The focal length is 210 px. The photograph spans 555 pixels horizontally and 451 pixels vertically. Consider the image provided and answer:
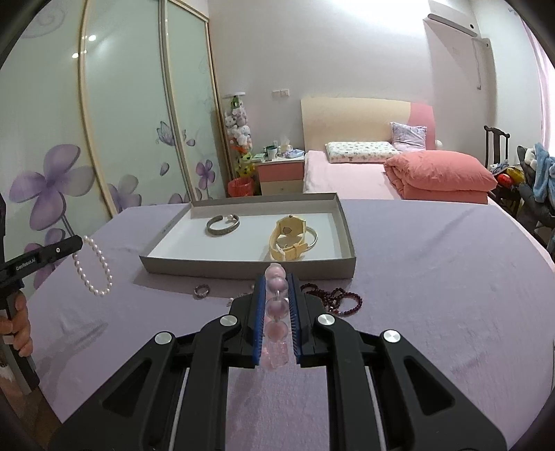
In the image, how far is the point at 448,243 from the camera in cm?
27.9

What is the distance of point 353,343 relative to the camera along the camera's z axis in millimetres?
58

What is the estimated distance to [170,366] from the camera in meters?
0.051

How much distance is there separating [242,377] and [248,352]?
14.6cm

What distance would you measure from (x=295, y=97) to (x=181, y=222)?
200.4 cm

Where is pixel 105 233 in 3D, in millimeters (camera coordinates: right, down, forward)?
(-492, 24, 471)

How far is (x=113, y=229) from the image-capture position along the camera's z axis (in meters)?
0.485

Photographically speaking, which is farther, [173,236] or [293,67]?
[293,67]

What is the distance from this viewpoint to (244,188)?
2014 mm

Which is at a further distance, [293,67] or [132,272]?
[293,67]

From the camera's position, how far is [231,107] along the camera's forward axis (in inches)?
74.42

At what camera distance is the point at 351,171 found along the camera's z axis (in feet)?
4.938

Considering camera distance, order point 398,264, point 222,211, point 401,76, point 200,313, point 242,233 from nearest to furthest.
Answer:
point 200,313 → point 398,264 → point 242,233 → point 222,211 → point 401,76

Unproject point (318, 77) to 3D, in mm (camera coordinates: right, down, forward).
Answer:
(414, -1489, 1759)

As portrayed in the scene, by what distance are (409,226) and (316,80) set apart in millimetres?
2056

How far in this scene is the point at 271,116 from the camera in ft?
6.696

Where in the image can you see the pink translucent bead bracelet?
(276,305)

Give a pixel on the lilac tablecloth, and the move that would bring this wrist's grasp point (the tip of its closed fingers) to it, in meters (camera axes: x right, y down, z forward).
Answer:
(434,278), offset (0.212, 0.035, 0.099)

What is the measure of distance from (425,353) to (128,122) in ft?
4.860

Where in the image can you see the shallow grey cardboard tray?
(347, 222)
